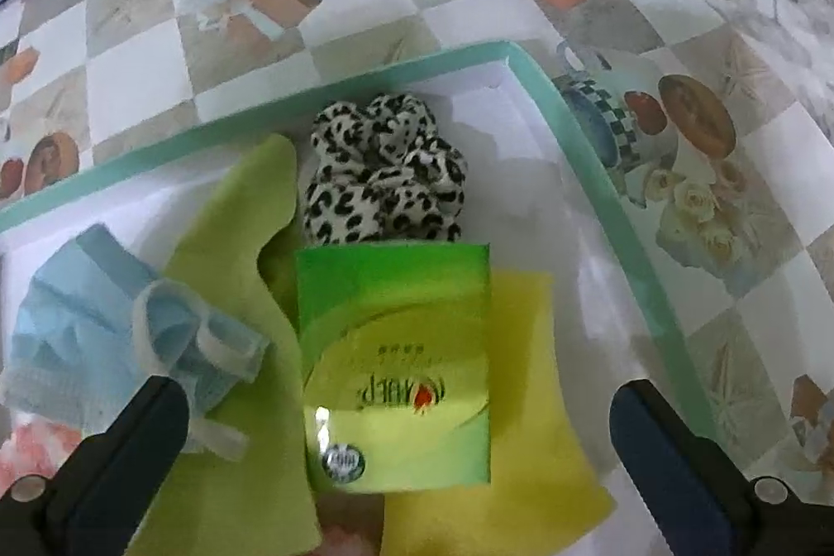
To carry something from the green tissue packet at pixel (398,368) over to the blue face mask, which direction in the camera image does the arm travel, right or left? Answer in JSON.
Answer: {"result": "left"}
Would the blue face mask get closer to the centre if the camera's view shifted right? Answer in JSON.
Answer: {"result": "no"}
